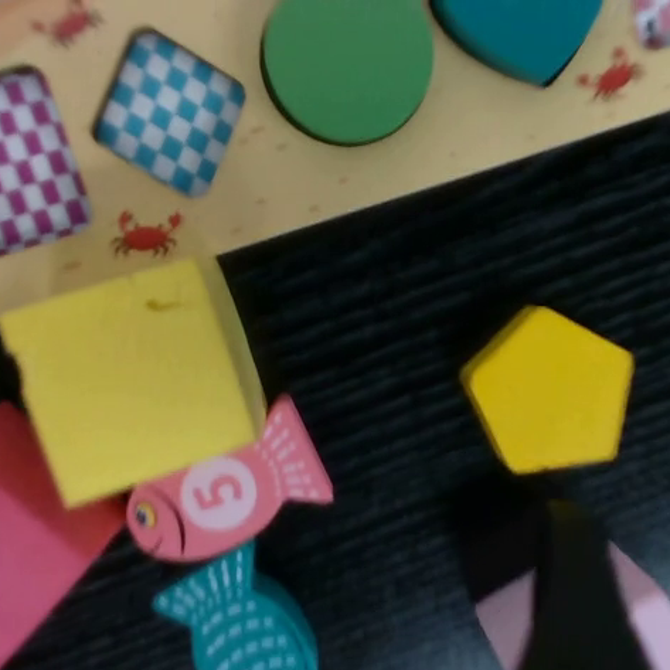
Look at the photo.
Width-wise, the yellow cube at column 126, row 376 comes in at 4.1 centimeters.
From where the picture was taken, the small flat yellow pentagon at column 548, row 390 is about 17.9 centimeters away.
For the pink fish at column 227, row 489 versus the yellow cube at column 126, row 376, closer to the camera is the yellow cube.
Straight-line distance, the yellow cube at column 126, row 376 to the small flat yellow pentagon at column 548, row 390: 8.3 centimeters.
